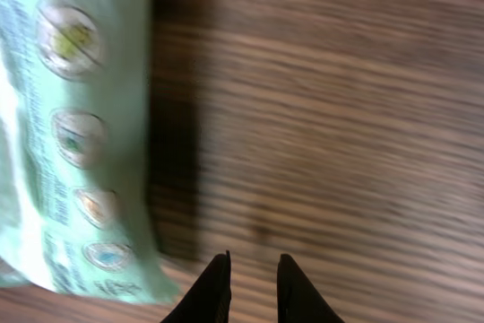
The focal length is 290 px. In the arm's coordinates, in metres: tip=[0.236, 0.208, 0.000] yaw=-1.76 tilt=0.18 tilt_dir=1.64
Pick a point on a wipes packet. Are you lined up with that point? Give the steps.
Wipes packet: pixel (60, 230)
Going straight down, the gripper lands at: (259, 241)
Error right in the image ~ -0.067 m
Error up in the image ~ 0.009 m
Image right, in the arm's axes = (cos(yaw), sin(yaw)) = (cos(-1.76), sin(-1.76)) = (-0.188, -0.982)
Image up, in the arm's axes = (-sin(yaw), cos(yaw)) = (0.982, -0.188)
Move = error right * image right + error up * image up = -0.067 * (-0.188, -0.982) + 0.009 * (0.982, -0.188) = (0.021, 0.064) m
Goal = tip + move = (0.236, 0.208) + (0.021, 0.064) = (0.257, 0.272) m
Length of the move = sqrt(0.021**2 + 0.064**2) = 0.067 m
Lined up (within 0.02 m)? 0.067 >= 0.02, so no
